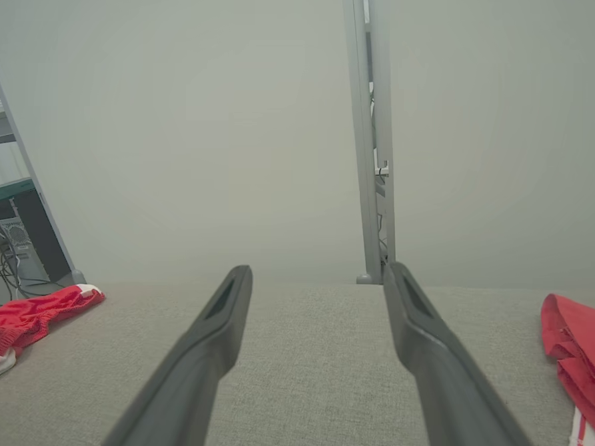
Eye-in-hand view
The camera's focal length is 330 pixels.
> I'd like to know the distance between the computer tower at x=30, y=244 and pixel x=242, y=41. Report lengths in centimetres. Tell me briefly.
About 112.7cm.
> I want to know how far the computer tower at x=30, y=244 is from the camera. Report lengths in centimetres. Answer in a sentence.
I'd estimate 121.3cm.
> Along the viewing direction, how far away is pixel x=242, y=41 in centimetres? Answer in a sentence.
It's about 65.3cm away.
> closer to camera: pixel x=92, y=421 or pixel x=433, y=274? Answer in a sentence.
Pixel x=92, y=421 is the nearer one.
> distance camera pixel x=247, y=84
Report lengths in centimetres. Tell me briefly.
Estimated at 67.9cm.
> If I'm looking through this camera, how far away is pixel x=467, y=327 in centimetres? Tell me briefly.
34.1cm or so.
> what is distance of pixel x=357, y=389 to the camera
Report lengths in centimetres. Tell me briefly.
Roughly 28.3cm from the viewpoint.
